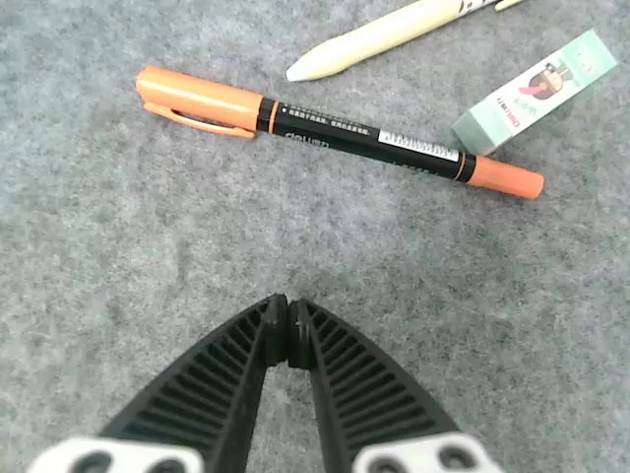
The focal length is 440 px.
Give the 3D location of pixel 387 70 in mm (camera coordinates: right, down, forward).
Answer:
(23, -61, 162)

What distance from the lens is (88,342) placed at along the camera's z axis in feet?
0.44

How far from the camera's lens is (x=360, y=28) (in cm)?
16.5

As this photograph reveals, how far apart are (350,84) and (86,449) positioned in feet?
0.44

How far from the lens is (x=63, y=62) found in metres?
0.15

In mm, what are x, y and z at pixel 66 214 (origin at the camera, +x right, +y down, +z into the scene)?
(-82, -7, 141)

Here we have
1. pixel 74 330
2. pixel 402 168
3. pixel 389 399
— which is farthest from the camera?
pixel 402 168

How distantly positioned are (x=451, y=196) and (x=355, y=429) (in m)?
0.09

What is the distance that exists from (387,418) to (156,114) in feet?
0.40

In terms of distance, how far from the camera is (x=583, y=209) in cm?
15.8

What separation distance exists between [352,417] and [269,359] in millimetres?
38

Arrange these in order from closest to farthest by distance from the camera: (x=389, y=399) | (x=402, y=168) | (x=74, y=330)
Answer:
(x=389, y=399) < (x=74, y=330) < (x=402, y=168)

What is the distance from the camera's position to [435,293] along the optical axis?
0.15 metres

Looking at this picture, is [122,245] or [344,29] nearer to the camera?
[122,245]

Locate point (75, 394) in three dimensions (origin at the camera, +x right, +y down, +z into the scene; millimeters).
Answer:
(-73, 46, 131)

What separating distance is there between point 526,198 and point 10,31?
0.616 ft

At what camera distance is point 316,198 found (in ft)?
0.49

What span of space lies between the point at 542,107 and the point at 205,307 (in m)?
0.13

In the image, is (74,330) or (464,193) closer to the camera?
(74,330)

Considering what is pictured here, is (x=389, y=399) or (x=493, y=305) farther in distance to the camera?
(x=493, y=305)

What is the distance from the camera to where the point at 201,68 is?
6.09 inches

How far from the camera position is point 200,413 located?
0.09 meters

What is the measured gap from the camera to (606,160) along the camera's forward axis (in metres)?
0.16
